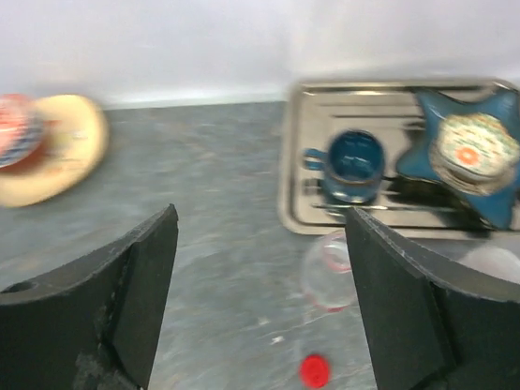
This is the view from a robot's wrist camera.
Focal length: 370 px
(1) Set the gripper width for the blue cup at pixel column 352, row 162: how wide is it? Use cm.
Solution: 8.3
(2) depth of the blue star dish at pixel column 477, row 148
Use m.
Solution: 0.462
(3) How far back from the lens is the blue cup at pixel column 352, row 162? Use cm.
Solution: 49.7
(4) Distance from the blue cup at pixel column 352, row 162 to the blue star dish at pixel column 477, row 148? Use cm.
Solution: 15.6
